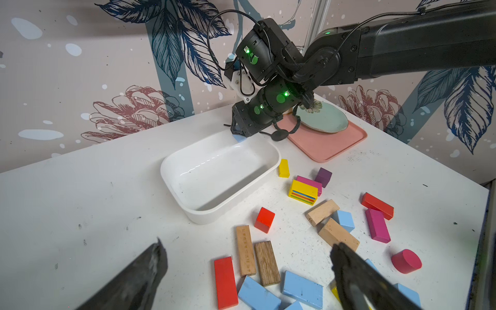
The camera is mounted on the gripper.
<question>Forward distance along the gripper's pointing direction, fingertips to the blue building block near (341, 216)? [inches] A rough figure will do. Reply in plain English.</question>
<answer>That'd be 8 in.</answer>
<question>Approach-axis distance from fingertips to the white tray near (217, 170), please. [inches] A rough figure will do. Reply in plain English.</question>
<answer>About 12 in along the axis.</answer>
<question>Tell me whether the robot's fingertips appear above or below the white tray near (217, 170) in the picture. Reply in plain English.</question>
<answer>The robot's fingertips appear below the white tray near (217, 170) in the picture.</answer>
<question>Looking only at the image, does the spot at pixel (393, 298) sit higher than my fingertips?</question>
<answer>No.</answer>
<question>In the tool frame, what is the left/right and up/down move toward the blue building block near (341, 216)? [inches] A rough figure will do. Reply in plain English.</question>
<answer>It's 7 in to the right and 7 in down in the gripper's frame.</answer>
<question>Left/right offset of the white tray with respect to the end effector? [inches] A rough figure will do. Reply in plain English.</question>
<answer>Close to 3 in to the left.</answer>
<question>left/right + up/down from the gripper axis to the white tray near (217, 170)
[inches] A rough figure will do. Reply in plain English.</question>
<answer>The alignment correction needed for the white tray near (217, 170) in the gripper's frame is 3 in to the left and 6 in down.</answer>
